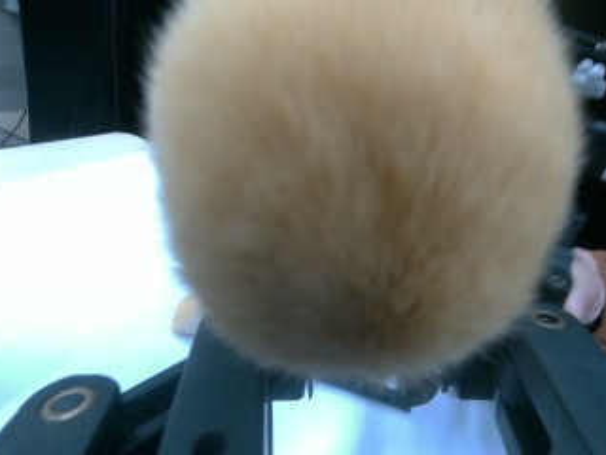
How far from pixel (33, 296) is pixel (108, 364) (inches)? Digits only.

3.0

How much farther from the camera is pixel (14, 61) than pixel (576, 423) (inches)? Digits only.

56.0

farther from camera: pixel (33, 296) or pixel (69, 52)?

pixel (69, 52)

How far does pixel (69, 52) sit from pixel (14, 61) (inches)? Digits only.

18.0

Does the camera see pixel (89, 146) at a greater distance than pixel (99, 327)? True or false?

True.

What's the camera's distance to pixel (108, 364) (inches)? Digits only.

9.7

